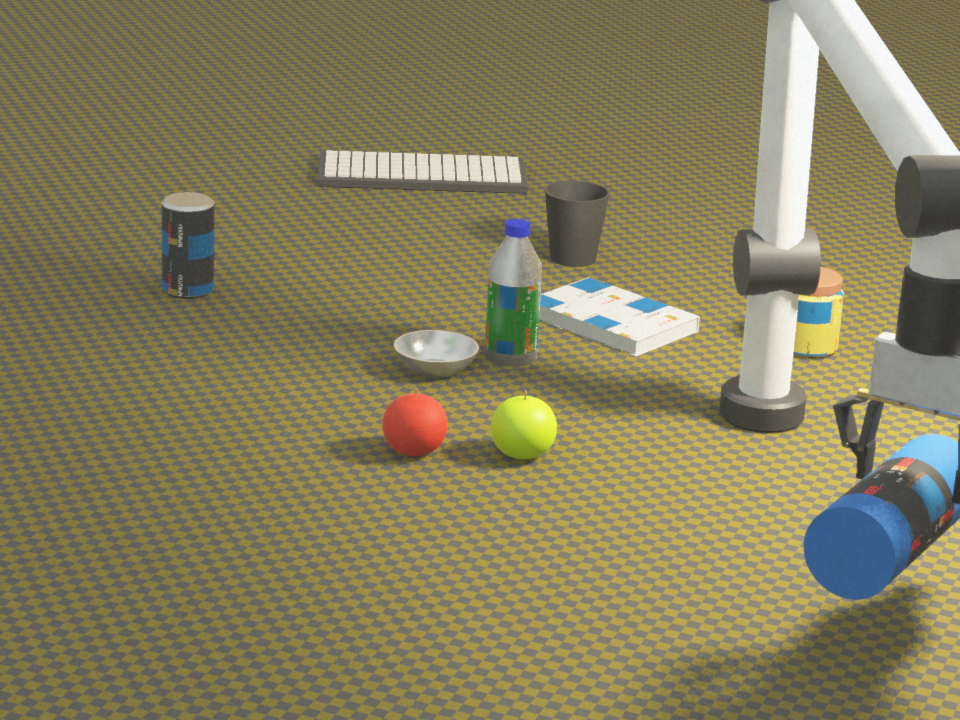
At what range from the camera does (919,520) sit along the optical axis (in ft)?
7.434

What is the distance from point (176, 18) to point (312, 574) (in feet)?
6.960

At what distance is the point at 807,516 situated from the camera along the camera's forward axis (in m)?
2.628

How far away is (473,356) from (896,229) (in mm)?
851

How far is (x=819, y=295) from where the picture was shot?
3.004 metres

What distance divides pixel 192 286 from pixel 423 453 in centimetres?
54.5

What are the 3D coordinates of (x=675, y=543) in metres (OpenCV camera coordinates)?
(0.201, 0.189, 2.555)

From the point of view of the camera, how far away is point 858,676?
91.18 inches

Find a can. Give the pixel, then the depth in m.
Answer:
(187,245), 3.098 m

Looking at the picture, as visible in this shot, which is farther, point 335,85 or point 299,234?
point 335,85

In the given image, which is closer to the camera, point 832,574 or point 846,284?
point 832,574

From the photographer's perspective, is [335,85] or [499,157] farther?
[335,85]

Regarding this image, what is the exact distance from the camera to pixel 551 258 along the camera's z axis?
3.318m

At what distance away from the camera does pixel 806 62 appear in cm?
269.7

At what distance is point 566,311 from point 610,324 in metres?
0.065

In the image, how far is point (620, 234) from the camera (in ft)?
11.250

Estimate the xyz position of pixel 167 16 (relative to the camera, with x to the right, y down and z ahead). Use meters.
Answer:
(-0.552, -0.607, 4.389)

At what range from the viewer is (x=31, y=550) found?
247.5 cm

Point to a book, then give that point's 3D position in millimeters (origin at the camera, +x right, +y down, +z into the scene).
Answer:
[615,316], at (168, -54, 3084)
